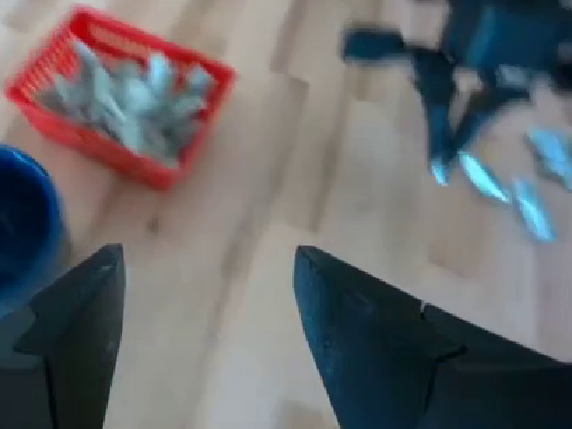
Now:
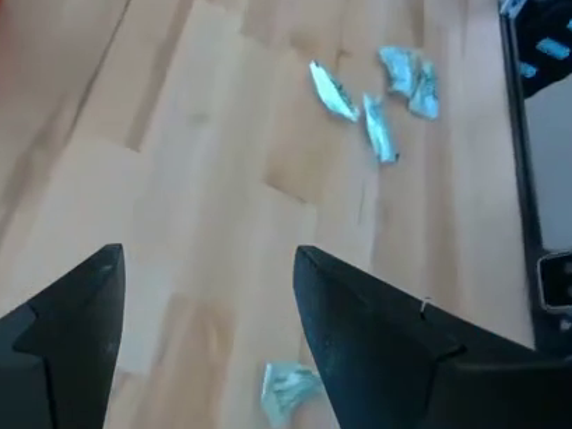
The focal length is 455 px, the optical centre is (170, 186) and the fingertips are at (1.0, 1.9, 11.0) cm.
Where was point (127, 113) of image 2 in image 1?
[307, 203]
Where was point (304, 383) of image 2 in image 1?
out of view
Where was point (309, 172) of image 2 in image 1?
[465, 250]
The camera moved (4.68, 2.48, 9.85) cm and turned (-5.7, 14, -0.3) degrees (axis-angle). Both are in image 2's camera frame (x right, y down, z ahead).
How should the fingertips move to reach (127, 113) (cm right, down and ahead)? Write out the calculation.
Same point in image 1: (307, 203)
Lens distortion: small
With the camera's turn undone = (307, 203) rotated by (5.7, -14, 0.3) degrees = (192, 158)
Shift in x = 192 − 127 = 65 px
Pixels from centre = 192 − 170 = 22 px
Depth = (focal length × move right − pixels from centre × move ahead) / shift = (455 × 4.68 − 22 × 9.85) / 65 = (2129.4 − 216.7) / 65 = 1912.7 / 65 = 29.4 cm
Right of the camera = (x − centre x) × depth / focal length = (127 − 170) × 29.4 / 455 = -2.8 cm
Down from the camera = (y − centre y) × depth / focal length = (113 − 186) × 29.4 / 455 = -4.7 cm
From the fingertips = (right, down, depth) − fingertips = (-2.8, -4.7, 29.4) − (1.0, 1.9, 11.0) = (-3.8, -6.6, 18.4) cm
Between the fingers? no
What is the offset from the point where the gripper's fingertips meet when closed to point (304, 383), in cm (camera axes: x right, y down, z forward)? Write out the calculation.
Same point in image 1: out of view, so can't triangulate
Depth ≈ 25.8 cm
Right of the camera ≈ 7.7 cm
Down from the camera ≈ 11.3 cm
From the fingertips = (right, down, depth) − fingertips = (7.7, 11.3, 25.8) − (1.0, 1.9, 11.0) = (6.7, 9.4, 14.8) cm
Between the fingers? no
